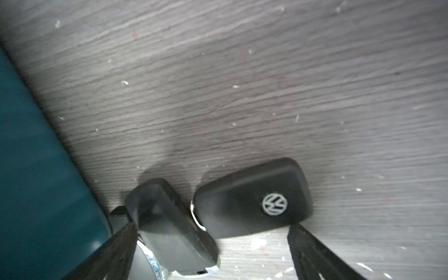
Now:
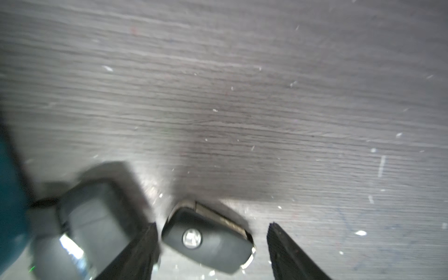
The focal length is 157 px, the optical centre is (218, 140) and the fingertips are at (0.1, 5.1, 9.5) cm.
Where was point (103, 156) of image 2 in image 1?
[143, 166]
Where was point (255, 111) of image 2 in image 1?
[289, 69]
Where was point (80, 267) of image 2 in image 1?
[154, 265]
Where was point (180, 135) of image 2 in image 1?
[204, 127]
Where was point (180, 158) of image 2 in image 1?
[211, 152]
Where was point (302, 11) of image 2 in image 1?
out of view
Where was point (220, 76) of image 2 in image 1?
[232, 42]
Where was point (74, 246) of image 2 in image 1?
[144, 246]
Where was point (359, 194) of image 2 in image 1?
out of view
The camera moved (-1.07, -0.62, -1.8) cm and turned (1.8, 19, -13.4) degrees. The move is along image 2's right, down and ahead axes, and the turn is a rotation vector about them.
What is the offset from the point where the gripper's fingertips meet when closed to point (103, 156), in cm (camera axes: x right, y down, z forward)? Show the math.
In image 1: (143, 166)
Lens distortion: small
With the camera's turn undone = (143, 166) rotated by (-1.8, -19, 13.4) degrees = (57, 148)
Disparity in x = 57 − 103 = -46 px
Pixels from centre = 57 − 218 = -161 px
Depth = (focal length × move right − pixels from centre × move ahead) ÷ disparity = (157 × (-1.07) − (-161) × (-1.8)) ÷ (-46) = (-167.99 − 289.8) ÷ (-46) = -457.79 ÷ (-46) = 10.0 cm
Right of the camera = (x − centre x) × depth ÷ focal length = (103 − 218) × 10.0 ÷ 157 = -7.3 cm
Down from the camera = (y − centre y) × depth ÷ focal length = (156 − 140) × 10.0 ÷ 157 = 1.0 cm
From the fingertips = (right, down, depth) − fingertips = (-7.3, 1.0, 10.0) − (0.1, 5.1, 9.5) = (-7.4, -4.1, 0.5) cm
Is that point where the fingertips would close? no
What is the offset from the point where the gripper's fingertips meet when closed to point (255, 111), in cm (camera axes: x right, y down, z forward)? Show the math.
In image 1: (289, 69)
Lens distortion: small
With the camera's turn undone = (289, 69) rotated by (-1.8, -19, 13.4) degrees = (245, 92)
Disparity in y = 92 − 111 = -19 px
Pixels from centre = 92 − 140 = -48 px
Depth = (focal length × move down − pixels from centre × move ahead) ÷ disparity = (157 × (-0.62) − (-48) × (-1.8)) ÷ (-19) = (-97.34 − 86.4) ÷ (-19) = -183.74 ÷ (-19) = 9.7 cm
Right of the camera = (x − centre x) × depth ÷ focal length = (255 − 218) × 9.7 ÷ 157 = 2.3 cm
Down from the camera = (y − centre y) × depth ÷ focal length = (111 − 140) × 9.7 ÷ 157 = -1.8 cm
From the fingertips = (right, down, depth) − fingertips = (2.3, -1.8, 9.7) − (0.1, 5.1, 9.5) = (2.2, -6.9, 0.2) cm
Is that point where the fingertips would close? no
